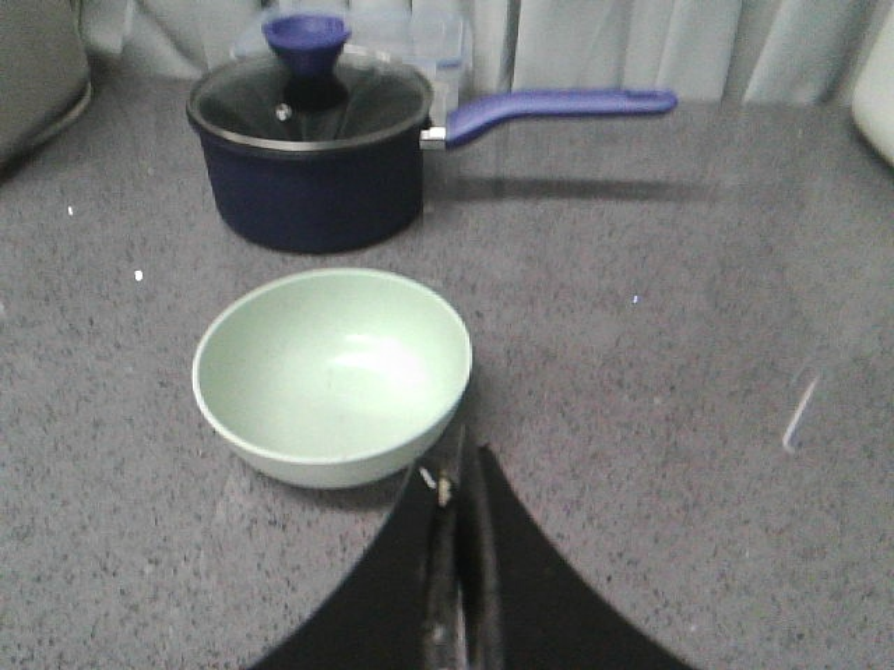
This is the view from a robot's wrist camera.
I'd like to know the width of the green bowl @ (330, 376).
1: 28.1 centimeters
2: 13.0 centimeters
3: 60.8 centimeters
2
